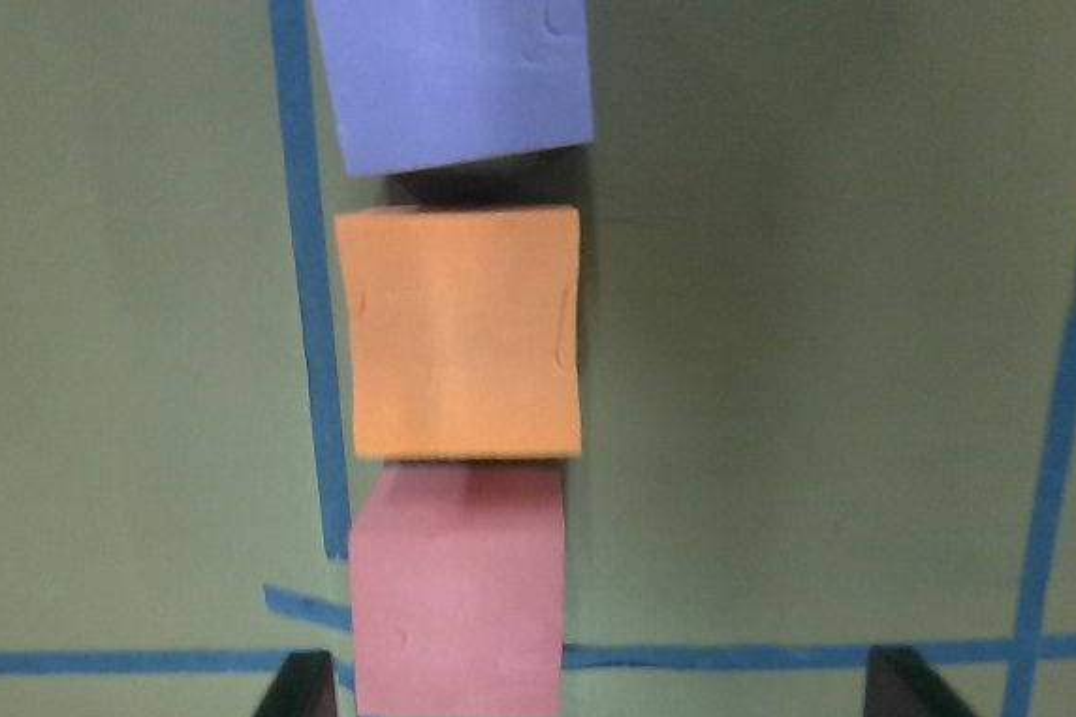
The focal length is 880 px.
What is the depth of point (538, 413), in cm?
22.3
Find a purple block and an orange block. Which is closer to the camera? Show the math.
Purple block: pixel (439, 83), depth ≈ 19.5 cm
Orange block: pixel (459, 296), depth ≈ 21.6 cm
Depths: 19.5 < 21.6
Answer: purple block
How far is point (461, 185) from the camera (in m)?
0.26
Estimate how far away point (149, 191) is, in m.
0.26
